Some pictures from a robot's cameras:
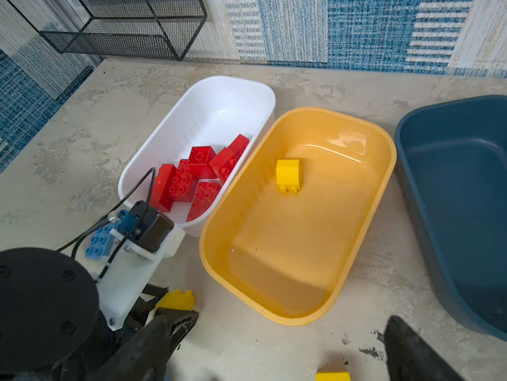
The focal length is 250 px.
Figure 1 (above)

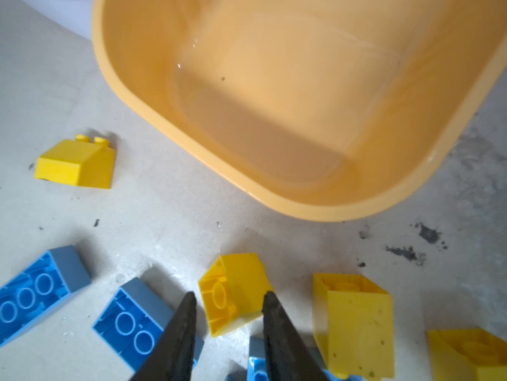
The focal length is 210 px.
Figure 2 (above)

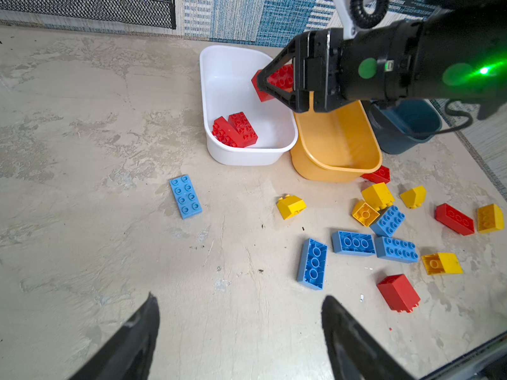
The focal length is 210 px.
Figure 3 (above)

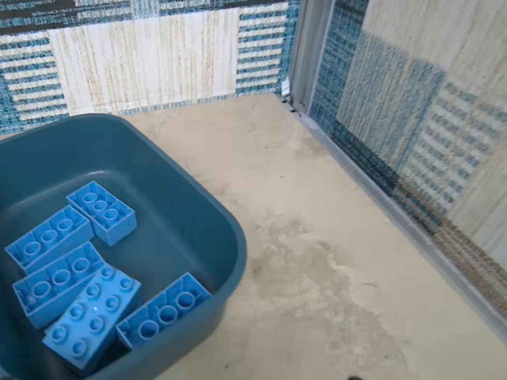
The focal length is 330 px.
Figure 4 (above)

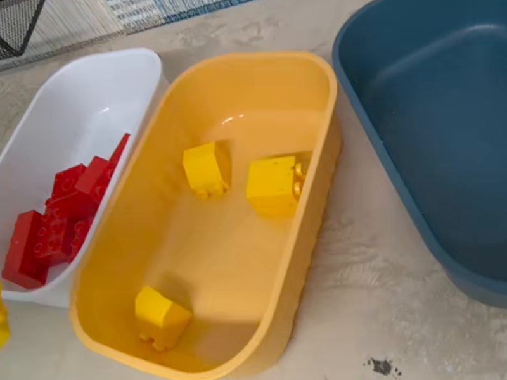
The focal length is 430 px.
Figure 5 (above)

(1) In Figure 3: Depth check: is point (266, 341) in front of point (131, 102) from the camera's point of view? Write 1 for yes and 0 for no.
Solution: 1
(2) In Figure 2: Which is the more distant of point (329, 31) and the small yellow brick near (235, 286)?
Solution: It's point (329, 31).
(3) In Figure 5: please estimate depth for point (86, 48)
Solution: Maybe 62.5 centimetres.
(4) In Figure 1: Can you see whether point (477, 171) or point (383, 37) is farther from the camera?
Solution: point (383, 37)
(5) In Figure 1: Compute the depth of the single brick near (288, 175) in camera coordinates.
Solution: It's about 34.6 centimetres away.
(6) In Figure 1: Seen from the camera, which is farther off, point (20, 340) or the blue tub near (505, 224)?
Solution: The blue tub near (505, 224) is more distant.
